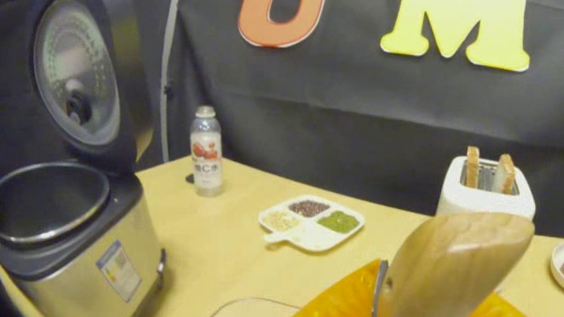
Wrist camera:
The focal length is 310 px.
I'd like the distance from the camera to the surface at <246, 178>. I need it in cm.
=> 77.4 cm.
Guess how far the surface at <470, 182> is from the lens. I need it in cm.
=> 35.6 cm.
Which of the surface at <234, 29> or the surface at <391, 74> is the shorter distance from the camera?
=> The surface at <391, 74>.
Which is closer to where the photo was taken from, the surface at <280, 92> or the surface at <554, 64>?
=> The surface at <554, 64>.
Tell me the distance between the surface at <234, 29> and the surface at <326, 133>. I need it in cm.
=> 48.0 cm.
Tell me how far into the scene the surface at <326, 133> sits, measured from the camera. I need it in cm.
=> 78.1 cm.
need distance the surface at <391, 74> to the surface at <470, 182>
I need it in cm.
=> 42.3 cm.
